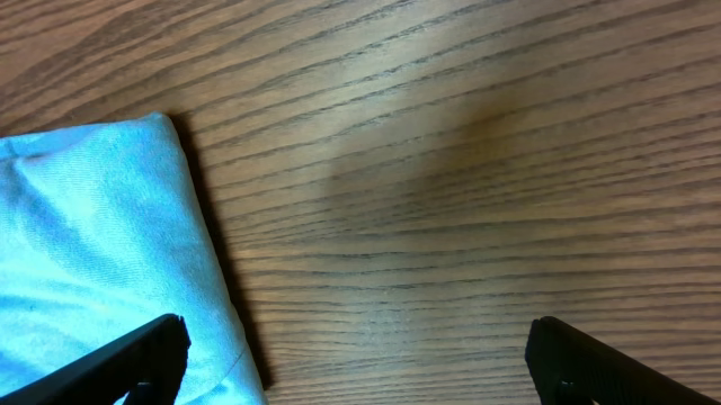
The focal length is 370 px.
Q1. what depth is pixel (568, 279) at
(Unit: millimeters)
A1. Estimated at 163 mm.

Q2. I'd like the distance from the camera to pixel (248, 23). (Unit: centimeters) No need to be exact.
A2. Somewhere near 16 cm.

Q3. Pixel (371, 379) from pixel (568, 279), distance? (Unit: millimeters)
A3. About 113 mm, straight-line.

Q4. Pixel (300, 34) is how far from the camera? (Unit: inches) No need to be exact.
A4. It's roughly 6 in from the lens.

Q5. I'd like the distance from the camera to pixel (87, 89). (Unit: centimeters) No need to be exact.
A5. Looks like 18 cm.

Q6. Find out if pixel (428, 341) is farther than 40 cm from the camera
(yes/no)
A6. No

